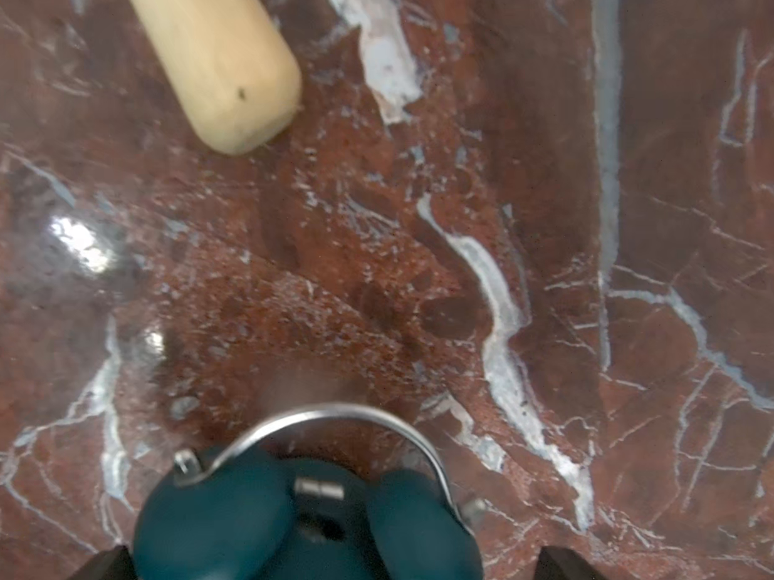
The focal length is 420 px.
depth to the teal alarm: 9 centimeters
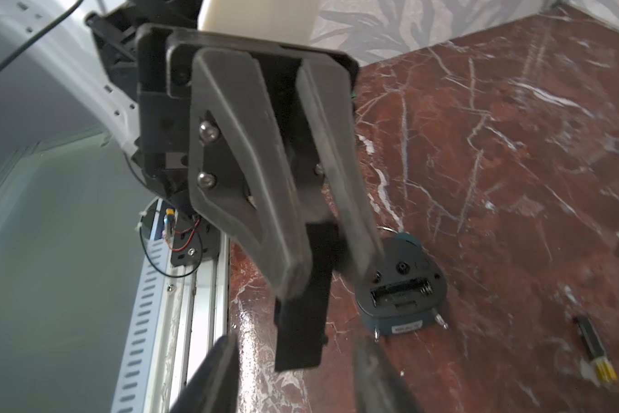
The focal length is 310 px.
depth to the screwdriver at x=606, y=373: 25 centimeters
